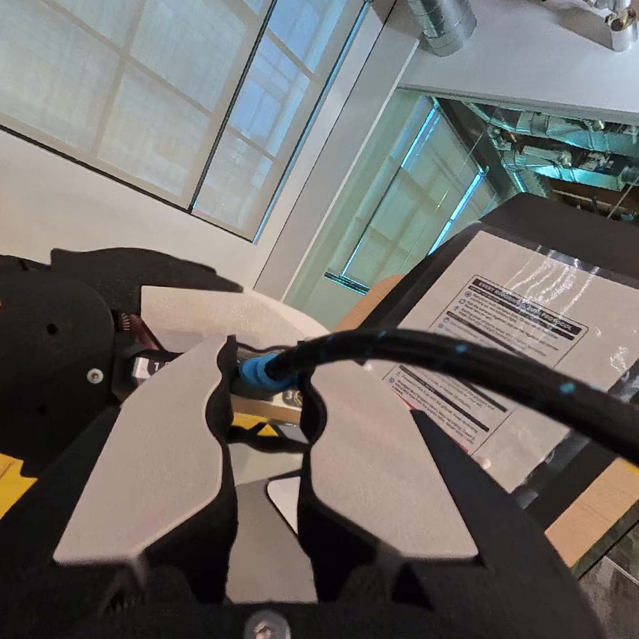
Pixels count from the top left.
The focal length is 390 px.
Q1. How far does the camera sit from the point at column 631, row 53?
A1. Around 260.9 centimetres.

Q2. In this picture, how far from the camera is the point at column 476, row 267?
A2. Looks like 50.0 centimetres.

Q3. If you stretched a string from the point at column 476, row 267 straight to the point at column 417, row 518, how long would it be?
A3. My estimate is 47.0 centimetres.

